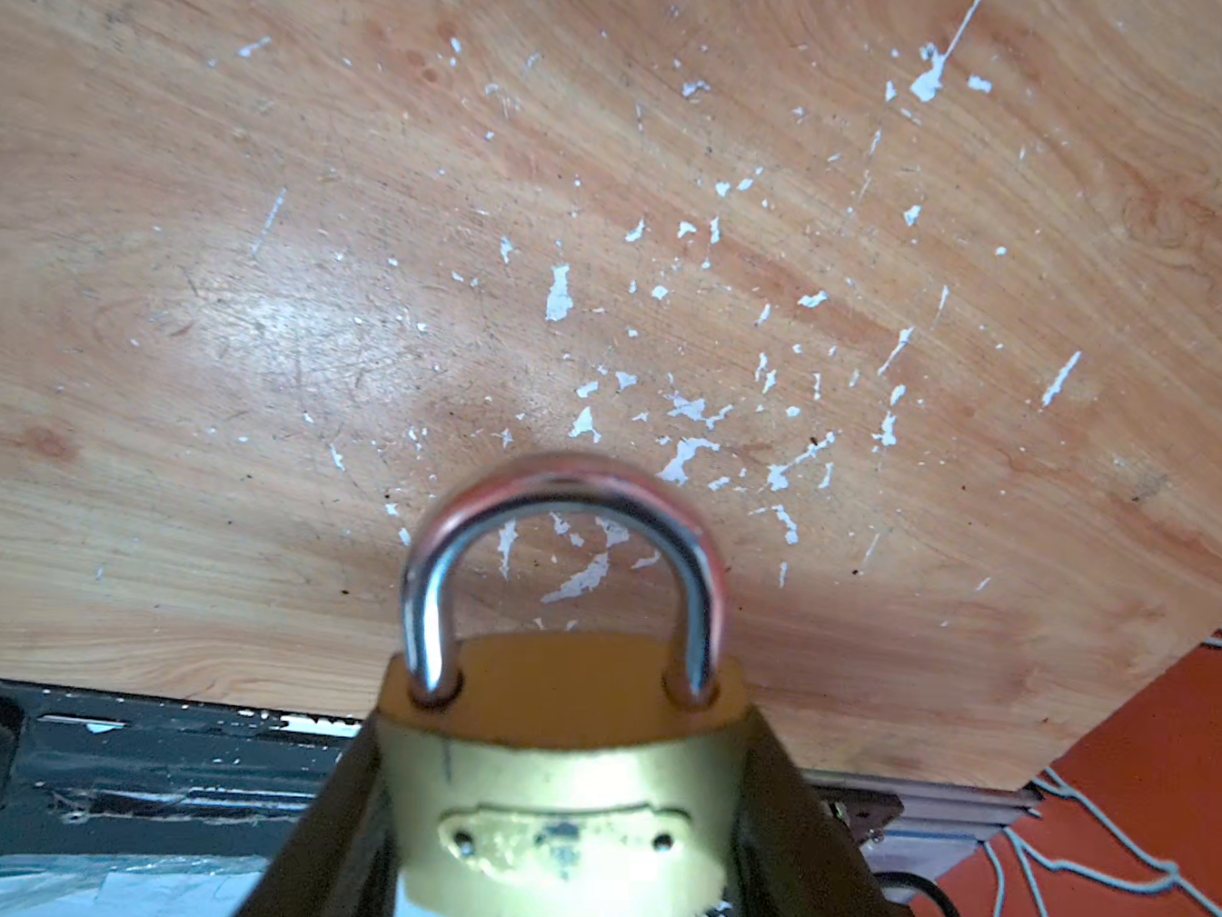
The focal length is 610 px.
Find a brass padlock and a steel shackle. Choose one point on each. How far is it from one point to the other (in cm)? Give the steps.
Brass padlock: pixel (562, 746), depth ≈ 7.3 cm
Steel shackle: pixel (683, 538), depth ≈ 7.5 cm
Difference in the image plane ≈ 2.7 cm
Depth difference = 7.5 - 7.3 = 0.2 cm
Straight-line distance = √(difference in the image plane² + depth difference²) = √(2.7² + 0.2²) = 2.7 cm
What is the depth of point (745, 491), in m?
0.286
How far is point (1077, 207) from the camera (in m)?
0.246
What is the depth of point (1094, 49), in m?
0.213
